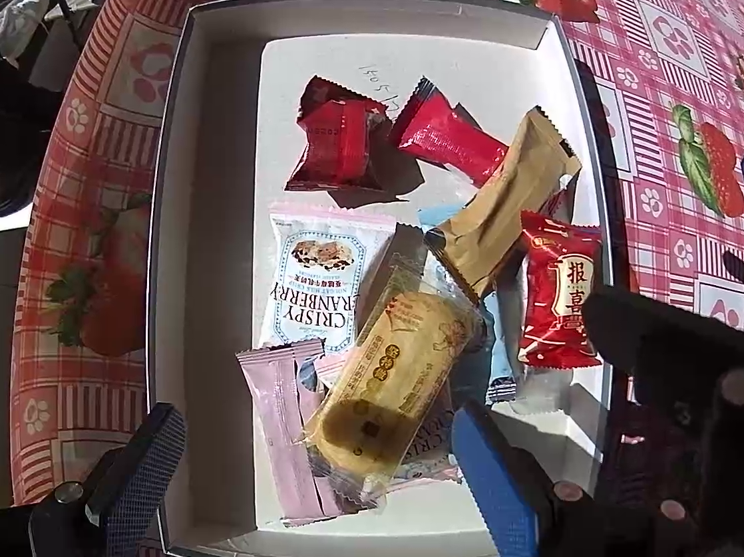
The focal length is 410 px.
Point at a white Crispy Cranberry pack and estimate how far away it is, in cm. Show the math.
Position in the image: (315, 280)
Opposite edges: (316, 338), (334, 211)
Span in the image = √((334 - 316)² + (338 - 211)²) = 128 px
True span ≈ 5.8 cm
Distance = focal length · true span / span in the image = 410 · 5.8 / 128 = 18.6 cm
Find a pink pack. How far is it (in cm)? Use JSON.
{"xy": [287, 433], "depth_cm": 17.8}
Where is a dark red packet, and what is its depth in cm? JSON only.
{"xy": [338, 146], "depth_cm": 17.1}
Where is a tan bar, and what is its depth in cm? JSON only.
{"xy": [507, 199], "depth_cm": 15.7}
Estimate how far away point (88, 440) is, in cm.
18.8
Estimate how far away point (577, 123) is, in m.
0.164
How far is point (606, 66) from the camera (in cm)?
19.1
